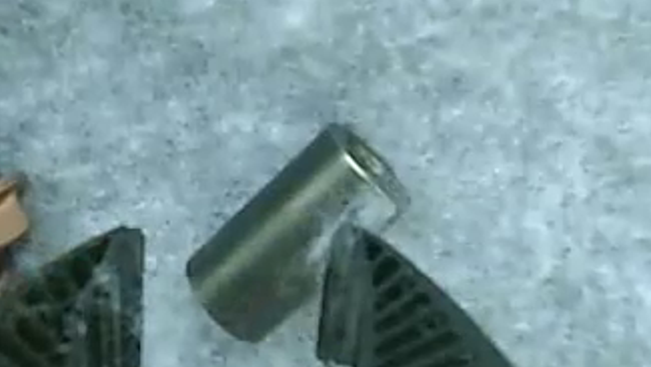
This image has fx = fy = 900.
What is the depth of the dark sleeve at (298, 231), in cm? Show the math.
Actual span: about 3.6 cm
Endpoints: (211, 316), (379, 155)
Span in the image = sqrt((379 - 211)^2 + (316 - 155)^2) = 233 px
Distance = focal length * actual span / span in the image = 900 * 3.6 / 233 = 13.9 cm
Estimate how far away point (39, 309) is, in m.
0.106
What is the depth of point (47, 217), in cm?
15.9
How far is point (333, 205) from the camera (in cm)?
13.4
